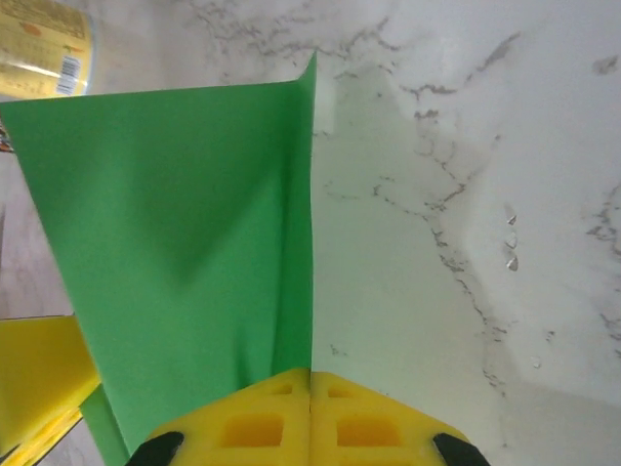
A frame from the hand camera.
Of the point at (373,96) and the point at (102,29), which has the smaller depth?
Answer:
point at (373,96)
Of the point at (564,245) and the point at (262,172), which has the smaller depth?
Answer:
point at (564,245)
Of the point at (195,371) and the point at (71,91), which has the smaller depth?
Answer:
point at (195,371)
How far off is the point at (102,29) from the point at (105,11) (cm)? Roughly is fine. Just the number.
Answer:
1
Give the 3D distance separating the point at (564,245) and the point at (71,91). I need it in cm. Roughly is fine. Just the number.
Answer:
33
